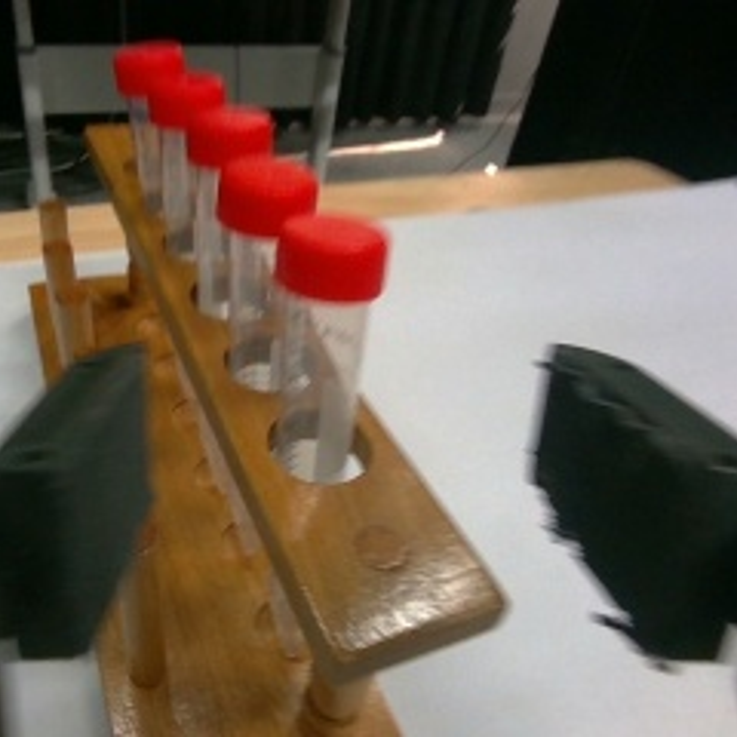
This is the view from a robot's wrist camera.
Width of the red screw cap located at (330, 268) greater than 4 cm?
no

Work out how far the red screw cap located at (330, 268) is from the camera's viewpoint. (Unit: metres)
0.114 m

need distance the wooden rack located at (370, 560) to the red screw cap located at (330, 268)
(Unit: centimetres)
5.3 cm

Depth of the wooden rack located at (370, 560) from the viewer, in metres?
0.122 m

